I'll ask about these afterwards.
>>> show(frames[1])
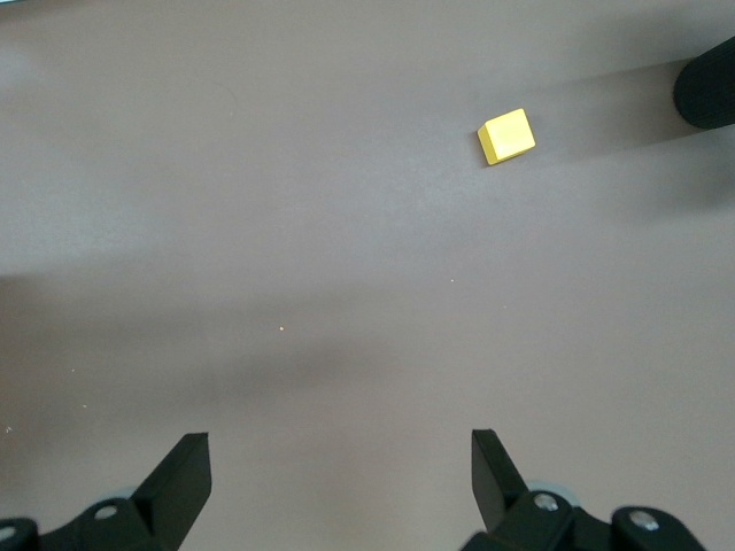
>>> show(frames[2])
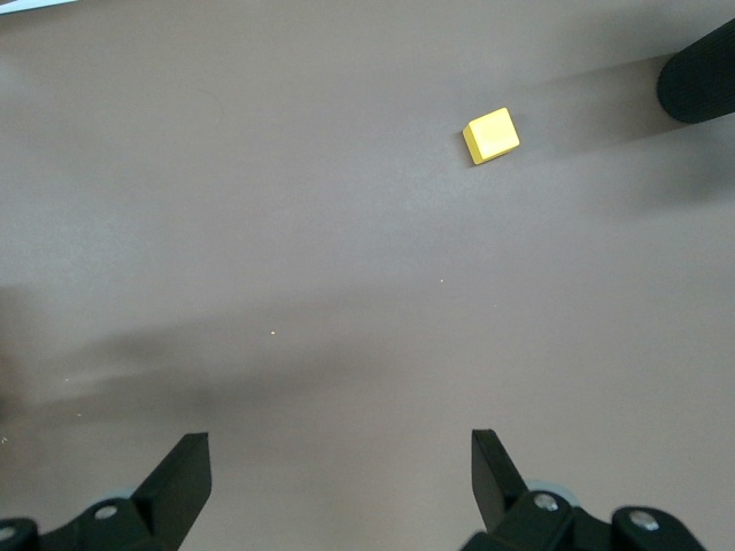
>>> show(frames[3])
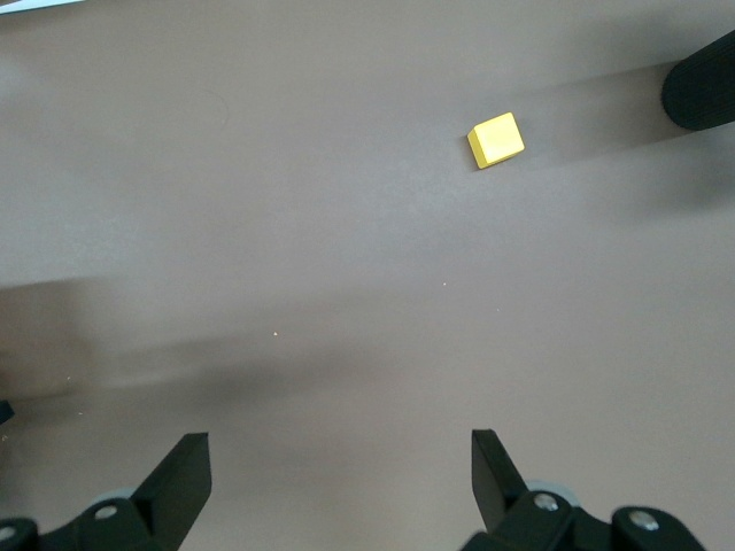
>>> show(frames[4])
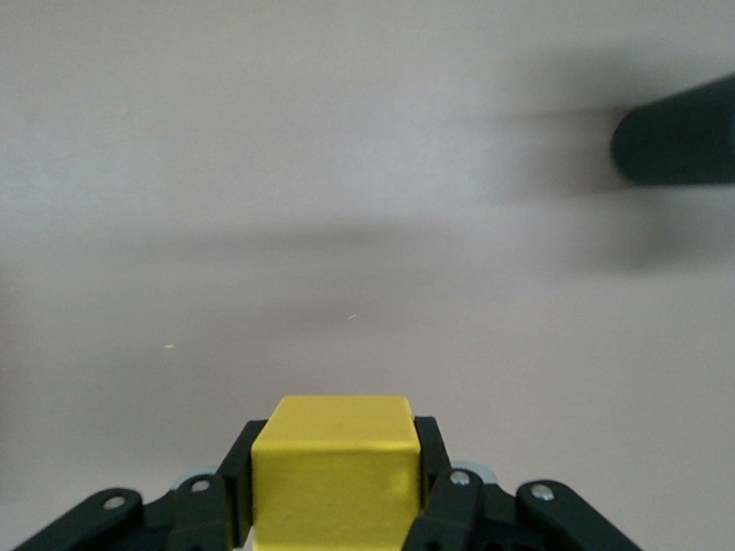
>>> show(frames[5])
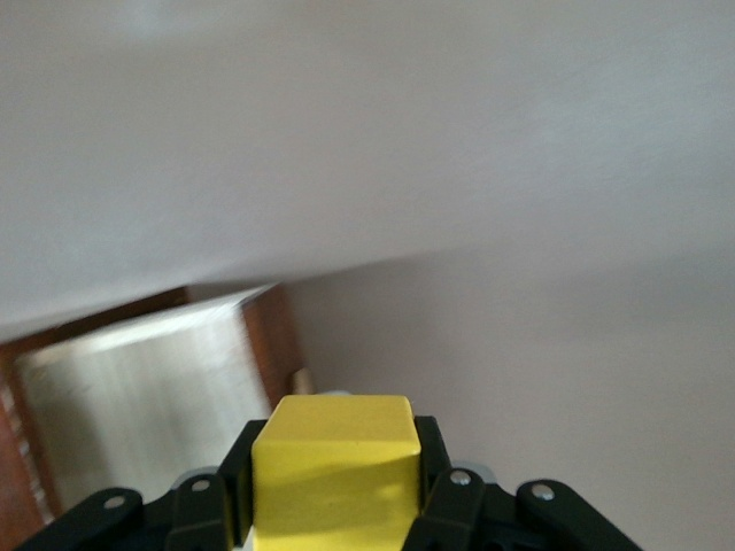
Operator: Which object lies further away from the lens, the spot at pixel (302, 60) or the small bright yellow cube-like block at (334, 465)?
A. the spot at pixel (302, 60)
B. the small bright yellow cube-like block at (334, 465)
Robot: A. the spot at pixel (302, 60)
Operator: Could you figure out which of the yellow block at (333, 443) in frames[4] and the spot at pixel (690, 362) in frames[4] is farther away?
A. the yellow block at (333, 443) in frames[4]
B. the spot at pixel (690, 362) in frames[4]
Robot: B. the spot at pixel (690, 362) in frames[4]
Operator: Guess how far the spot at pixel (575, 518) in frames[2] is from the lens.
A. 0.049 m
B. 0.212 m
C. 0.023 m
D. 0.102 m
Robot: D. 0.102 m
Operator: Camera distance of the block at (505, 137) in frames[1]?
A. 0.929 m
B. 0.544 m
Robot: B. 0.544 m
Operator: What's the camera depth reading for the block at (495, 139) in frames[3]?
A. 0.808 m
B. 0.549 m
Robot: B. 0.549 m
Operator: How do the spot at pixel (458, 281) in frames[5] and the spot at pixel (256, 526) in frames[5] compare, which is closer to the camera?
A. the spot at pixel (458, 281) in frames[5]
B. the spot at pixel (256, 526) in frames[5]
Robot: B. the spot at pixel (256, 526) in frames[5]
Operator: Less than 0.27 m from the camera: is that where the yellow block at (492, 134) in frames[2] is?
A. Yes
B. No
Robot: B. No
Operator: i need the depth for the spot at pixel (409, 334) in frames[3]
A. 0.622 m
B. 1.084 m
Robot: A. 0.622 m
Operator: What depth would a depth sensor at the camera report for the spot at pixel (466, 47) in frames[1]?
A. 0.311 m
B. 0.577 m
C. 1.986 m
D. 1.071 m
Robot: B. 0.577 m
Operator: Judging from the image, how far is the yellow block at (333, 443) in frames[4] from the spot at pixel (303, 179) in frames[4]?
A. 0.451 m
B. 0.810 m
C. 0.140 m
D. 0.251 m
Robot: A. 0.451 m
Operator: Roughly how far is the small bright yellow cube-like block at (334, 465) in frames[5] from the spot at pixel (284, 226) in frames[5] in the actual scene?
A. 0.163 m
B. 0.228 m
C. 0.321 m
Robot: C. 0.321 m
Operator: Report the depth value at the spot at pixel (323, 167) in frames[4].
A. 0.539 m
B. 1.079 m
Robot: A. 0.539 m
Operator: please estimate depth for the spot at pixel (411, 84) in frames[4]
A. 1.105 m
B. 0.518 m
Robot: B. 0.518 m
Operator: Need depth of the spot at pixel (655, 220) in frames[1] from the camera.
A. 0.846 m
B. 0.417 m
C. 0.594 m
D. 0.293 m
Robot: C. 0.594 m
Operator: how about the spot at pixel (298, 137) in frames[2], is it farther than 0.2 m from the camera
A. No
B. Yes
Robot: B. Yes
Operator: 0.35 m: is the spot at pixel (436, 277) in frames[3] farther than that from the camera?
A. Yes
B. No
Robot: A. Yes
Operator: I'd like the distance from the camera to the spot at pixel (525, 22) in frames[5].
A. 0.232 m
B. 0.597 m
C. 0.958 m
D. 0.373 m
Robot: D. 0.373 m
